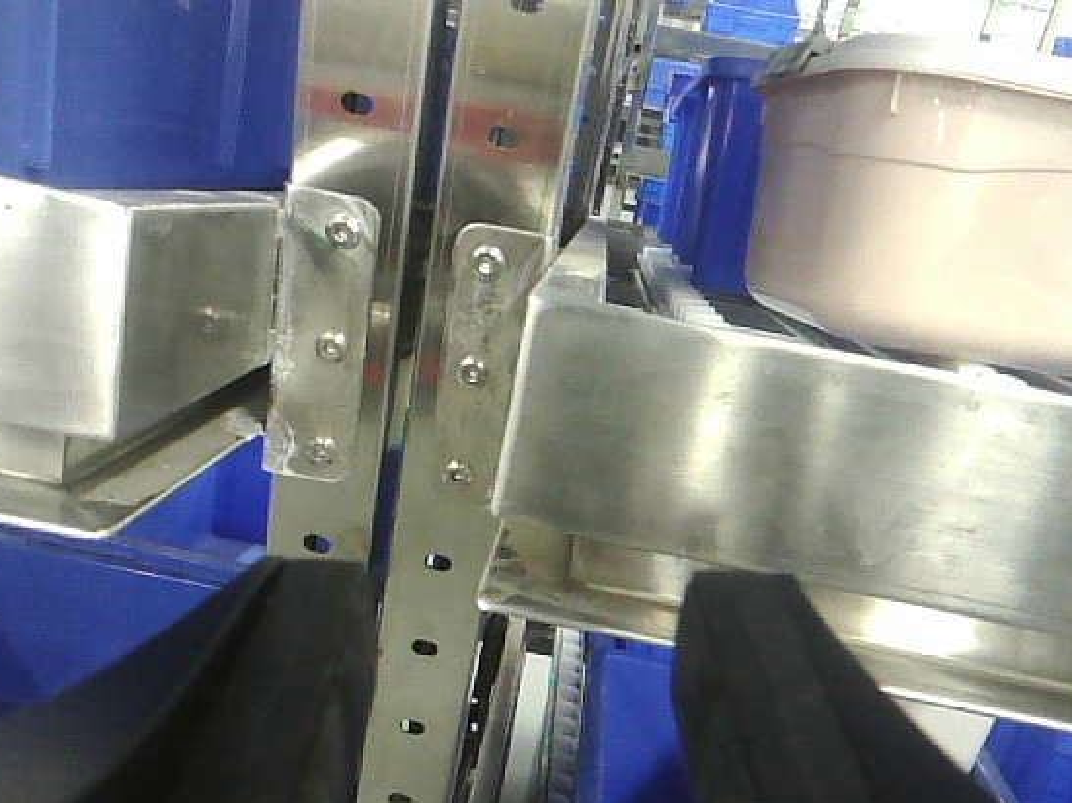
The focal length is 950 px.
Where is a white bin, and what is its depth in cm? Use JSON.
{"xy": [961, 195], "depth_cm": 48.3}
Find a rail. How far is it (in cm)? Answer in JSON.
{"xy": [844, 470], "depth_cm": 27.4}
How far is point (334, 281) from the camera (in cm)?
39.5
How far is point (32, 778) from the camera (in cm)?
6.6
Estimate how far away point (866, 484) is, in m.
0.275
